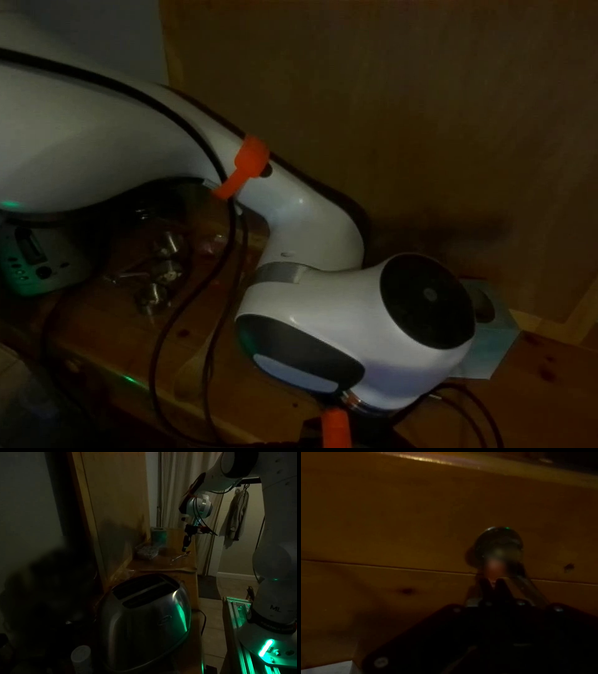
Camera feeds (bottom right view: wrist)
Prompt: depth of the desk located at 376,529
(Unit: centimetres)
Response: 16.4

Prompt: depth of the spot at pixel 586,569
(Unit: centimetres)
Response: 19.8

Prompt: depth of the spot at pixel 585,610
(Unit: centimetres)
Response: 22.8

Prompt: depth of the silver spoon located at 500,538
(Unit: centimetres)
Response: 17.0

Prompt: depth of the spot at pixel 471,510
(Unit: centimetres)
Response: 16.2

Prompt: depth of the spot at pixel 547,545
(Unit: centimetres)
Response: 18.2

